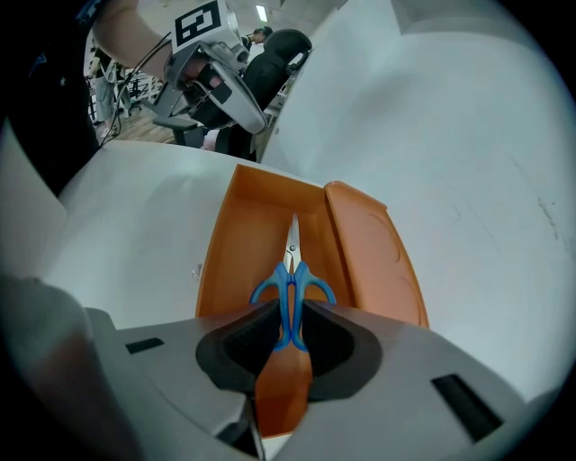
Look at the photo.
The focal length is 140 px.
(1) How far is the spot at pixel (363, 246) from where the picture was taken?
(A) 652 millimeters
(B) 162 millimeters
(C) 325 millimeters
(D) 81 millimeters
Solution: B
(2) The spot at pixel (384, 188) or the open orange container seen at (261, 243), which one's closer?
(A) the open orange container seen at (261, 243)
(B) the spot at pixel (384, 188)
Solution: A
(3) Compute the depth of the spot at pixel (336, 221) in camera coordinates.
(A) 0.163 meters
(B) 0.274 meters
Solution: A
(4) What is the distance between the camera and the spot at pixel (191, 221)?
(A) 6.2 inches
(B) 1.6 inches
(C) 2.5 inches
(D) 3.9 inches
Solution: A
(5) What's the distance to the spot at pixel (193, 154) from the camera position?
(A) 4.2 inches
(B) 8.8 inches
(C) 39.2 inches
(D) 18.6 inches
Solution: B
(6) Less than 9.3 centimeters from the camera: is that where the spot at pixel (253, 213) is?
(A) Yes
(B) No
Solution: B
